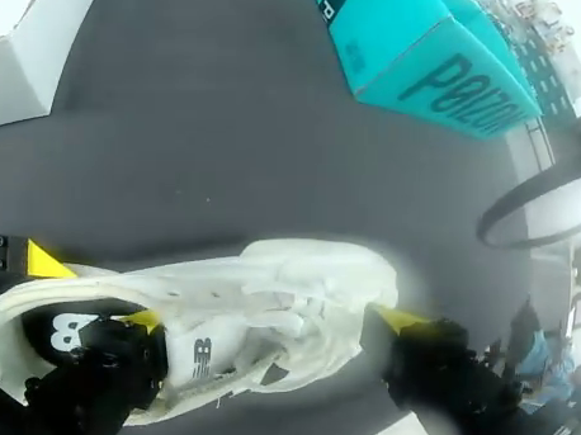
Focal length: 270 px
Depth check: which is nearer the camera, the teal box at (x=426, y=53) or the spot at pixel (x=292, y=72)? teal box at (x=426, y=53)
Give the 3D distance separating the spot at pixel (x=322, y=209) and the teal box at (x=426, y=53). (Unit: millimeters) 189
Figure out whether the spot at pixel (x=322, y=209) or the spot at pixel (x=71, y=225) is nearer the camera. spot at pixel (x=71, y=225)
